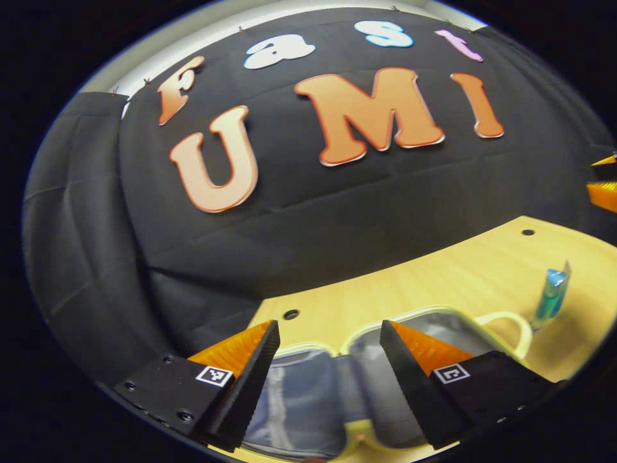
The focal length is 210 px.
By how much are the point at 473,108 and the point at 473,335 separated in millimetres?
754

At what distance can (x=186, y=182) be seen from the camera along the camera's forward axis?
1.893 ft

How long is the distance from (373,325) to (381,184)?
41.8 cm

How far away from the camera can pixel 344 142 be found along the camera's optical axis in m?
0.50

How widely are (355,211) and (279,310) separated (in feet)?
1.43

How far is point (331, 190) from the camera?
558 millimetres

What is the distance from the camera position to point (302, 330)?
49.3 centimetres

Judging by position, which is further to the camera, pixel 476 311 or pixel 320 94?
pixel 320 94

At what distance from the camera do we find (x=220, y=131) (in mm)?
514

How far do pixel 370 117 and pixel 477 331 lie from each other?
61.6 cm

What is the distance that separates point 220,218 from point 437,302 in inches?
26.43

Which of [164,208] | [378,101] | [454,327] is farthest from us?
[164,208]

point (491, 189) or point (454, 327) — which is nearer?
point (454, 327)

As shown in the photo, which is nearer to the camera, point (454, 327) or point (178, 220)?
point (454, 327)

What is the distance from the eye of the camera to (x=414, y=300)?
0.45 metres

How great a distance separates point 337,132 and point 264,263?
0.50m

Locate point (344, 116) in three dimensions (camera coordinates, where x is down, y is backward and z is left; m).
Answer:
(-0.360, -0.476, -0.089)

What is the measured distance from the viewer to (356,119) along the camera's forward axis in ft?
1.56

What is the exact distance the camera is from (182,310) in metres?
0.70

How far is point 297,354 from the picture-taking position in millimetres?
326

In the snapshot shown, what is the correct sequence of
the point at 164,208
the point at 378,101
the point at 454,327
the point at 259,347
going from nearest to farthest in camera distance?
1. the point at 259,347
2. the point at 454,327
3. the point at 378,101
4. the point at 164,208

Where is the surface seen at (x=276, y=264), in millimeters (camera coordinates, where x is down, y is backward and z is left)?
(122, -661, 106)

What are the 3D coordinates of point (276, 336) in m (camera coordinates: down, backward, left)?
(0.089, -0.135, 0.026)
